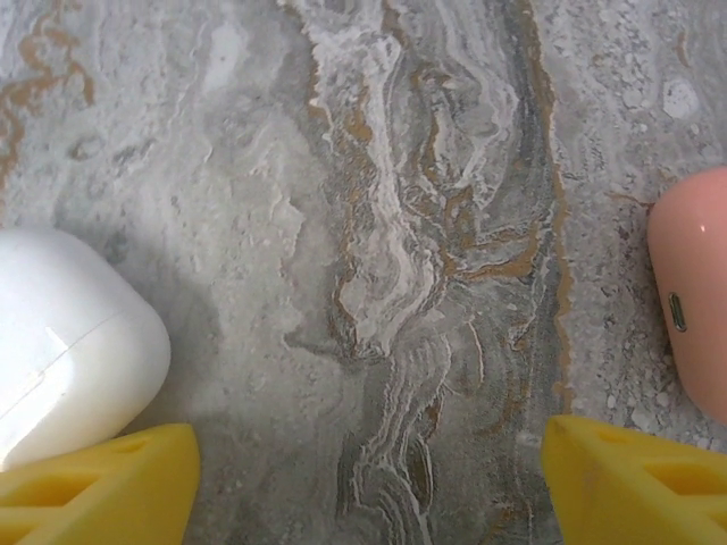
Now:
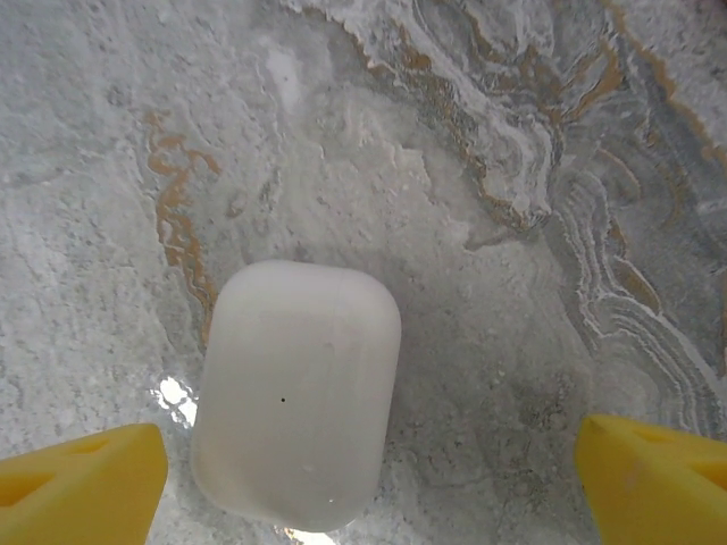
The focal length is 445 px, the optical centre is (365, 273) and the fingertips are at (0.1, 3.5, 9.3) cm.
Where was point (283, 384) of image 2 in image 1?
out of view
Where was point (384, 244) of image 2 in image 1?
[208, 284]
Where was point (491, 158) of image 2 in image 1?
[366, 267]
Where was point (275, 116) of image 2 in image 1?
[187, 87]
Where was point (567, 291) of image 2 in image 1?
[353, 440]
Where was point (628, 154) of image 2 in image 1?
[491, 346]
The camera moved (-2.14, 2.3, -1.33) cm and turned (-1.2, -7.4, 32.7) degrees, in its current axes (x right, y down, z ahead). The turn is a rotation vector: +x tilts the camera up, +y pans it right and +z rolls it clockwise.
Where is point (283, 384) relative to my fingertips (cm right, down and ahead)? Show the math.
Match in image 1: out of view, so can't triangulate
Depth ≈ 9.5 cm
Right of the camera = (x − centre x) × depth ÷ focal length = (283 − 365) × 9.5 ÷ 445 = -1.8 cm
Down from the camera = (y − centre y) × depth ÷ focal length = (384 − 273) × 9.5 ÷ 445 = 2.4 cm
Offset = (right, down, depth) − fingertips = (-1.8, 2.4, 9.5) − (0.1, 3.5, 9.3) = (-1.9, -1.1, 0.2) cm
Between the fingers? maybe
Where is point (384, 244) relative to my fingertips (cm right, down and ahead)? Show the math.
Match in image 1: (208, 284)
Lens distortion: small
With the camera's turn undone = (208, 284) rotated by (1.2, 7.4, -32.7) degrees = (294, 339)
Parallax in y = 339 − 244 = 95 px
Pixels from centre = 339 − 273 = 66 px
Depth = (focal length × move down − pixels from centre × move ahead) ÷ parallax = (445 × 2.3 − 66 × (-1.33)) ÷ 95 = (1023.5 − (-87.78)) ÷ 95 = 1111.28 ÷ 95 = 11.7 cm
Right of the camera = (x − centre x) × depth ÷ focal length = (384 − 365) × 11.7 ÷ 445 = 0.5 cm
Down from the camera = (y − centre y) × depth ÷ focal length = (244 − 273) × 11.7 ÷ 445 = -0.8 cm
Offset = (right, down, depth) − fingertips = (0.5, -0.8, 11.7) − (0.1, 3.5, 9.3) = (0.4, -4.3, 2.4) cm
Between the fingers? no
